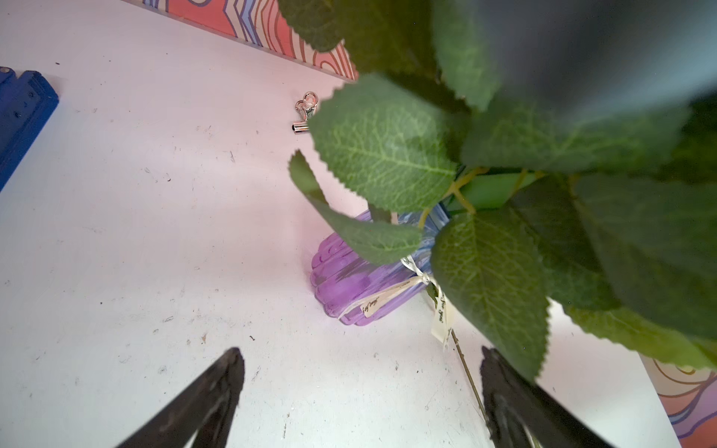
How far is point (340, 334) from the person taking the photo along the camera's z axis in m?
0.291

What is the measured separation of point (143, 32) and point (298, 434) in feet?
1.638

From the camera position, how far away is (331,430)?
0.252 meters

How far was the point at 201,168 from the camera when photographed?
29.9cm

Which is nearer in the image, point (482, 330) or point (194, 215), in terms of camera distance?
point (482, 330)

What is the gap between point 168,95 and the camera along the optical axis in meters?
0.319

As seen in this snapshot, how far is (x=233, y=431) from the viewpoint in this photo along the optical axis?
0.221m

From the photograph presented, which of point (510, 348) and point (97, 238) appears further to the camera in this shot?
point (97, 238)

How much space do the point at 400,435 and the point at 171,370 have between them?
24.0 cm

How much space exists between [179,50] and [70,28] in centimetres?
10.7

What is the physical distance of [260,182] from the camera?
12.74 inches

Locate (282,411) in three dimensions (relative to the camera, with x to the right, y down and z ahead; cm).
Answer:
(-7.3, 17.3, 24.2)

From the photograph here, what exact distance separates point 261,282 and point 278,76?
1.039 feet

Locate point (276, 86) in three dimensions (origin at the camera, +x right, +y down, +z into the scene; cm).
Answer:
(-13.1, -20.0, 40.0)

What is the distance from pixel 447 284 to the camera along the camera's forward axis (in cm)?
8.4

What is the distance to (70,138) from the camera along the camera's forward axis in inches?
10.04

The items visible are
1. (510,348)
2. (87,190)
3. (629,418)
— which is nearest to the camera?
(510,348)

